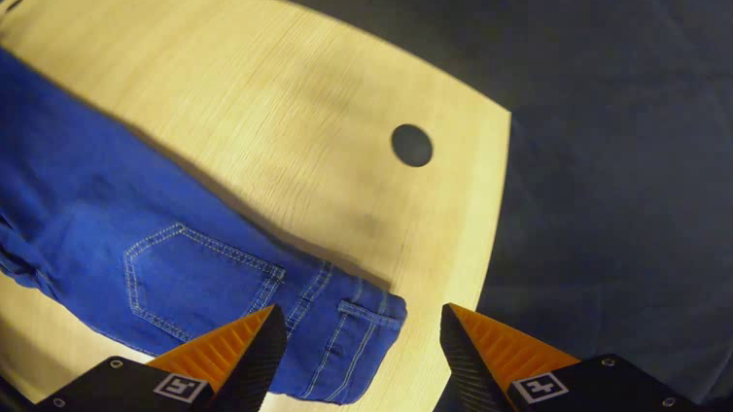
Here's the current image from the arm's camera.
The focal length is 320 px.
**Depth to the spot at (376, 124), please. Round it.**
It's about 11 in away.

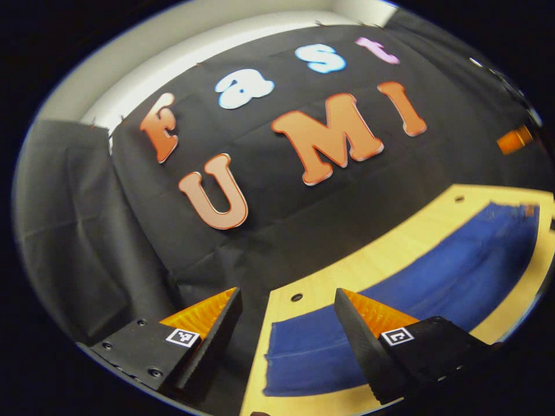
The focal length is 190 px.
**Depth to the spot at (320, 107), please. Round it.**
It's about 24 in away.

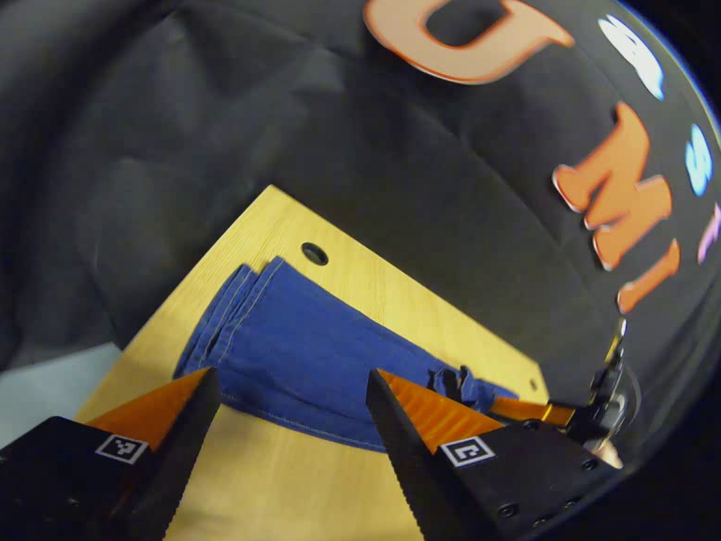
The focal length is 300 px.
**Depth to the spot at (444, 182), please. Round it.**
It's about 21 in away.

